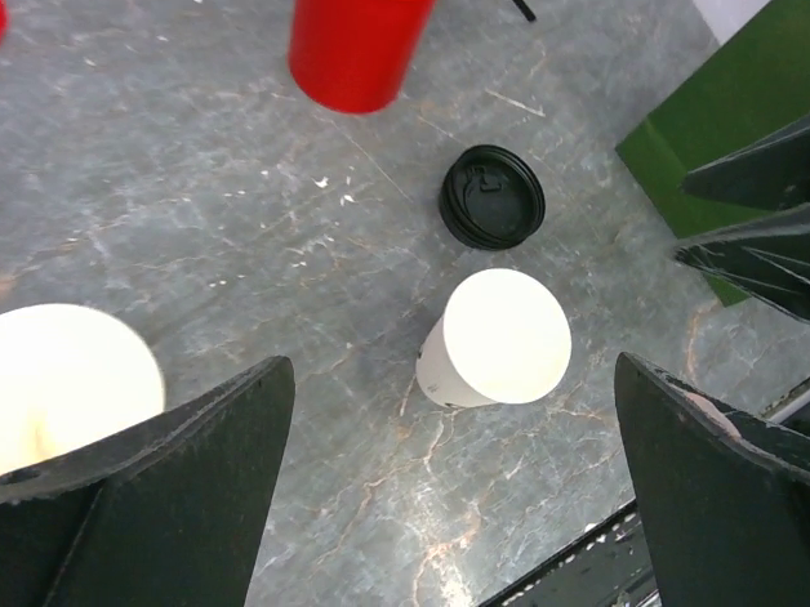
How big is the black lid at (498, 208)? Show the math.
True size ≈ 8.8 cm
Opposite edges: (454, 164), (526, 236)
Size in pixels = √((526 - 454)² + (236 - 164)²) = 102 px
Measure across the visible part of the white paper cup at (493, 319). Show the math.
True size ≈ 8.7 cm
Opposite edges: (493, 268), (493, 402)
Size in pixels = 402 - 268 = 134 px
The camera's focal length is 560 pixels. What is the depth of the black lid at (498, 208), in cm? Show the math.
Depth = focal length × true size / size in pixels = 560 × 8.8 / 102 = 48.3 cm
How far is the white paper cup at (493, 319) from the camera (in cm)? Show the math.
Depth = focal length × true size / size in pixels = 560 × 8.7 / 134 = 36.4 cm
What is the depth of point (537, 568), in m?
0.426
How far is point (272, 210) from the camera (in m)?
0.443
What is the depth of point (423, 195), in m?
0.498
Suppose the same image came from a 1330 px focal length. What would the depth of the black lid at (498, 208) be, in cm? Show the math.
Depth = focal length × true size / size in pixels = 1330 × 8.8 / 102 = 114.7 cm
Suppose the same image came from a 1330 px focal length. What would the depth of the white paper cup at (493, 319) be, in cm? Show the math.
Depth = focal length × true size / size in pixels = 1330 × 8.7 / 134 = 86.4 cm
